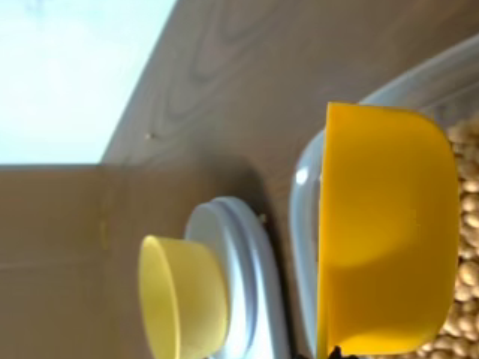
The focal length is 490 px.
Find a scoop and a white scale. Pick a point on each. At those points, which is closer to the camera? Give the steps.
Scoop: at (389, 210), depth ≈ 10.9 cm
White scale: at (223, 226), depth ≈ 39.1 cm
Depths: 10.9 < 39.1
Answer: scoop
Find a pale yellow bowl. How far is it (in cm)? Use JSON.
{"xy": [183, 293], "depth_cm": 36.6}
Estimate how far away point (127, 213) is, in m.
0.891
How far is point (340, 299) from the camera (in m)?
0.106
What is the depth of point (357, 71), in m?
0.291
